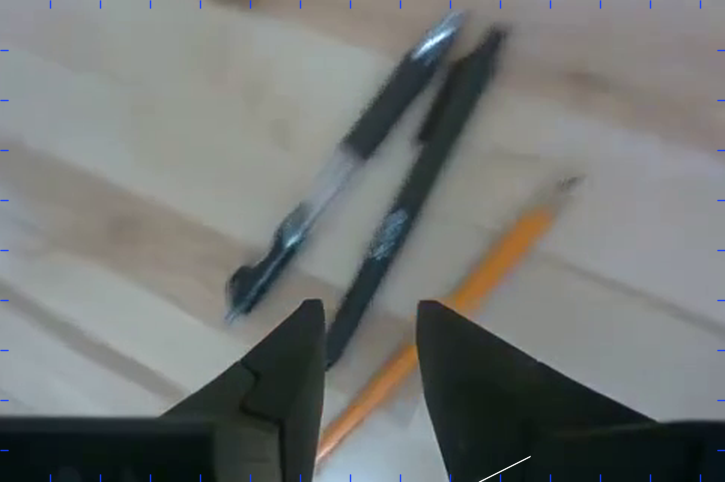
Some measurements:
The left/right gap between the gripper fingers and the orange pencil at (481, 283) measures 43 mm to the right.
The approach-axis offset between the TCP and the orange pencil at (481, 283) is 54 mm.
